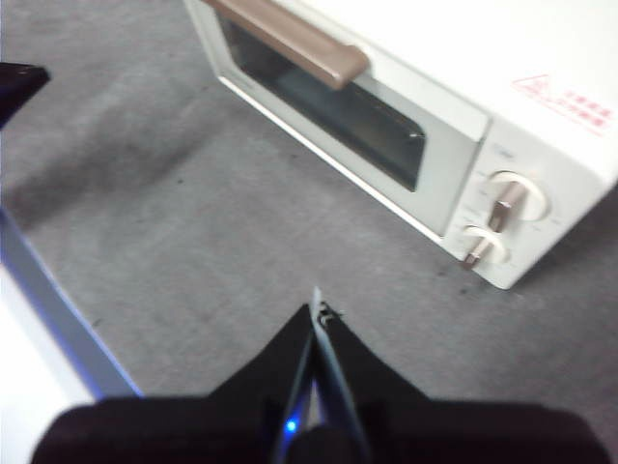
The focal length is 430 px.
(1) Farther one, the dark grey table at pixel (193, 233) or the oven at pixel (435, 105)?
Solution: the dark grey table
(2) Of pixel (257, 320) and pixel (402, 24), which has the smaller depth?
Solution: pixel (402, 24)
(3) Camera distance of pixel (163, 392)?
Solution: 372 mm
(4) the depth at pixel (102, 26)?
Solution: 562 mm
